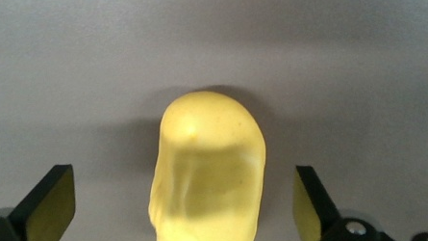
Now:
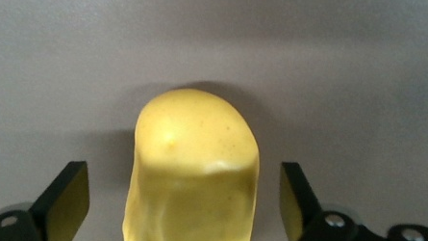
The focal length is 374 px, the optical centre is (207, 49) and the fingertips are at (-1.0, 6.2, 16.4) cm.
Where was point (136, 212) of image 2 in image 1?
[161, 194]
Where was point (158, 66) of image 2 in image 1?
[178, 72]
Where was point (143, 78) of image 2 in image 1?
[166, 82]
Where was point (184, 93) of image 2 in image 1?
[202, 95]
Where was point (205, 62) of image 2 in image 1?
[219, 68]
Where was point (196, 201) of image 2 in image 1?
[212, 184]
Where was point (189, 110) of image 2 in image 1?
[208, 108]
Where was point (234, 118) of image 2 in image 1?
[244, 115]
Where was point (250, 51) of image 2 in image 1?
[258, 59]
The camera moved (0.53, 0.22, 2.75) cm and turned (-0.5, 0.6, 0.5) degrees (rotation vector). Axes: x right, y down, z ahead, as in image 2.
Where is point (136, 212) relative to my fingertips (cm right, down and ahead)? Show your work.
Same point in image 1: (161, 194)
Lens distortion: small
Corrected for the turn = (161, 194) rotated by (0.5, -0.6, -0.5) degrees = (158, 191)
Parallax in x = 158 - 136 = 22 px
Pixels from centre = 158 - 207 = -49 px
Depth = (focal length * move right - pixels from centre * move ahead) / parallax = (374 * 0.53 - (-49) * 2.75) / 22 = (198.22 - (-134.75)) / 22 = 332.97 / 22 = 15.1 cm
Right of the camera = (x - centre x) * depth / focal length = (136 - 207) * 15.1 / 374 = -2.9 cm
Down from the camera = (y - centre y) * depth / focal length = (212 - 49) * 15.1 / 374 = 6.6 cm
Offset = (right, down, depth) - fingertips = (-2.9, 6.6, 15.1) - (-1.0, 6.2, 16.4) = (-1.9, 0.4, -1.3) cm
Is that point where the fingertips would close? yes
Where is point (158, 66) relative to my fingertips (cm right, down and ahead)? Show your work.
Same point in image 1: (178, 72)
Lens distortion: small
Corrected for the turn = (178, 72) rotated by (0.5, -0.6, -0.5) degrees = (174, 69)
Parallax in x = 174 - 158 = 16 px
Pixels from centre = 174 - 207 = -33 px
Depth = (focal length * move right - pixels from centre * move ahead) / parallax = (374 * 0.53 - (-33) * 2.75) / 16 = (198.22 - (-90.75)) / 16 = 288.97 / 16 = 18.1 cm
Right of the camera = (x - centre x) * depth / focal length = (158 - 207) * 18.1 / 374 = -2.4 cm
Down from the camera = (y - centre y) * depth / focal length = (66 - 49) * 18.1 / 374 = 0.8 cm
Offset = (right, down, depth) - fingertips = (-2.4, 0.8, 18.1) - (-1.0, 6.2, 16.4) = (-1.4, -5.4, 1.7) cm
Is that point where the fingertips would close? no
